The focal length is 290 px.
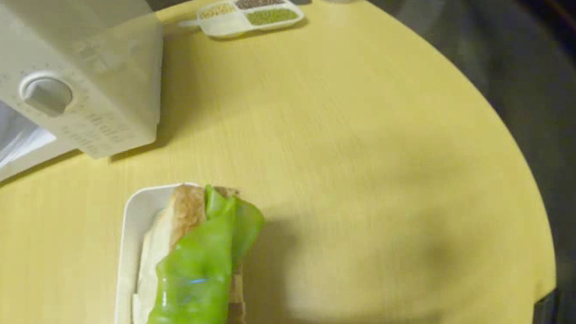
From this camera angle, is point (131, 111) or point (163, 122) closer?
point (131, 111)

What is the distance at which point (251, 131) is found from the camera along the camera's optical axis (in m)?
0.273

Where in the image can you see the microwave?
[50, 76]

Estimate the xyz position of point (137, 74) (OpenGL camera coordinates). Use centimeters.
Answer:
(-14.0, 11.0, -24.3)

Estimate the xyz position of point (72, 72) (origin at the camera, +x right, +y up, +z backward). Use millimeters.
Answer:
(-147, 89, -153)

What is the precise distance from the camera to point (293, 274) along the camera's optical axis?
19.9 centimetres

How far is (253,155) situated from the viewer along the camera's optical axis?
258 millimetres

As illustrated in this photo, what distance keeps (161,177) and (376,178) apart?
0.666 ft

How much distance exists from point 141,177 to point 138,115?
7.5 cm

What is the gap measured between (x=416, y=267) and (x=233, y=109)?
24.2 centimetres

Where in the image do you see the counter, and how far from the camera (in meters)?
(380, 188), 0.235 meters

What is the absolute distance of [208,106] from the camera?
296mm

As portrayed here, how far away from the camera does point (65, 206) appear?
9.58 inches

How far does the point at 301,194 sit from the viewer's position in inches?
9.24

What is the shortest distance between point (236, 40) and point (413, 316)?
0.411 m

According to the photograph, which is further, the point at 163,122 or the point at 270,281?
the point at 163,122

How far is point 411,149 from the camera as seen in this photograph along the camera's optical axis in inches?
10.00

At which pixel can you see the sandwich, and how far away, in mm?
[197, 293], 89 mm

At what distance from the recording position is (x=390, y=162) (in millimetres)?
248

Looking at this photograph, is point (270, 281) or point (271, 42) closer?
point (270, 281)
